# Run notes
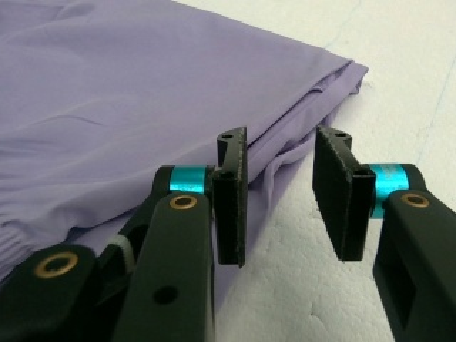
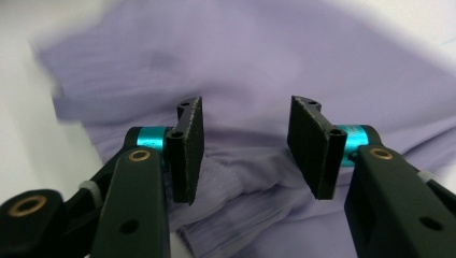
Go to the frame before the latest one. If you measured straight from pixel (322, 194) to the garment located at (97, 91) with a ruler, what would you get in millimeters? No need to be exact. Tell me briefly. Just about 143 mm.
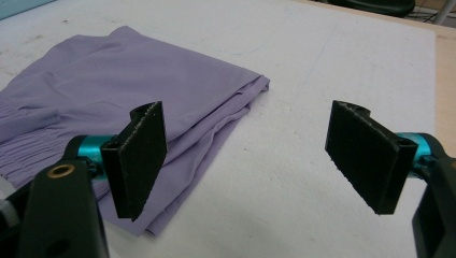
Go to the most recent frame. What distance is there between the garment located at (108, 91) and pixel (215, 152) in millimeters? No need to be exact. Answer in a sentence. I get 127 mm.
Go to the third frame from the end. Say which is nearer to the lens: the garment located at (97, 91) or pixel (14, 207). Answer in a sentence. Pixel (14, 207) is closer.
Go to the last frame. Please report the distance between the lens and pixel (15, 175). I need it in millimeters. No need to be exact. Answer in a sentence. Its depth is about 174 mm.
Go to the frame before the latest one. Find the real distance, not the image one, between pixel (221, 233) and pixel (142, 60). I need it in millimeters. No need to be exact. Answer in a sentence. The distance is about 126 mm.
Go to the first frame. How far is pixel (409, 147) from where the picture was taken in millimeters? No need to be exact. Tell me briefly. Depth: 143 mm.
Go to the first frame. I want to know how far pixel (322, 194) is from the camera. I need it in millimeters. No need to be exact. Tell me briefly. Depth: 103 mm.
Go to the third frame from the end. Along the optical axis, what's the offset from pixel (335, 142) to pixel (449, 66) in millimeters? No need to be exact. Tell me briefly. Looks like 71 mm.
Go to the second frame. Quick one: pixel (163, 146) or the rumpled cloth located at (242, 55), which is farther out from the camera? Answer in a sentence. The rumpled cloth located at (242, 55) lies farther out.
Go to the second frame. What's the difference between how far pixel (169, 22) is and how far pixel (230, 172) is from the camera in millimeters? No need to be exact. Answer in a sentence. Pixel (169, 22) is farther by 65 mm.
